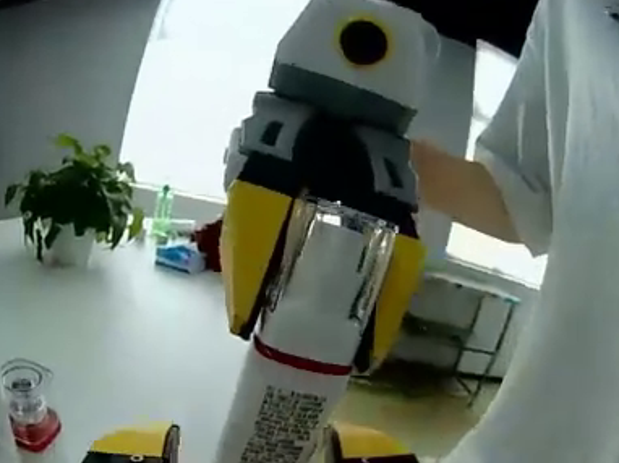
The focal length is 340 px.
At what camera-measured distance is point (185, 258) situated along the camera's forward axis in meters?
0.973

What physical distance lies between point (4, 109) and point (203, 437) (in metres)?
3.144

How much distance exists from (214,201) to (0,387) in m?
2.176

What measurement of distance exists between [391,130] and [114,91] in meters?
2.556

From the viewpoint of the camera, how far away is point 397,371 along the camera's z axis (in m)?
2.349

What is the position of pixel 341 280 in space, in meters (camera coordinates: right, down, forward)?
(0.008, 0.013, 0.088)

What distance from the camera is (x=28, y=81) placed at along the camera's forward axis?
1.914 metres

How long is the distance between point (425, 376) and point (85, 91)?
11.063 ft

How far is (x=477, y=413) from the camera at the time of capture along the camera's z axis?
1953 millimetres

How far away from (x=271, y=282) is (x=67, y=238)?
870 millimetres

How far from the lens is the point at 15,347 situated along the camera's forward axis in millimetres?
356

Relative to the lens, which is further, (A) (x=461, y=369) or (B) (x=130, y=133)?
(A) (x=461, y=369)

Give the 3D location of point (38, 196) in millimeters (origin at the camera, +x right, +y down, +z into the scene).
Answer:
(-685, -113, 677)

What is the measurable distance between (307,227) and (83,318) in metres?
0.619

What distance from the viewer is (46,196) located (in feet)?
2.236

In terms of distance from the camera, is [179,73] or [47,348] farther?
[179,73]

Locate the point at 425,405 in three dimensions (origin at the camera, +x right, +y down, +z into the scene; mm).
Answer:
(802, 1087, 1939)

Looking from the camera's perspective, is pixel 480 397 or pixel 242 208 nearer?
pixel 242 208

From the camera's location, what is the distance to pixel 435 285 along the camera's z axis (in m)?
2.273

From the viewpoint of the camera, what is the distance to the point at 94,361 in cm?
41.1

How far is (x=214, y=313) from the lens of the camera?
74.2 cm

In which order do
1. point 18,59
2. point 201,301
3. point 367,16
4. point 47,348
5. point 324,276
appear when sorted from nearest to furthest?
point 324,276 < point 367,16 < point 47,348 < point 201,301 < point 18,59

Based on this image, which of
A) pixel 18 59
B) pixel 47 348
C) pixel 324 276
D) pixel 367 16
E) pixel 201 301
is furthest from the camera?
pixel 18 59
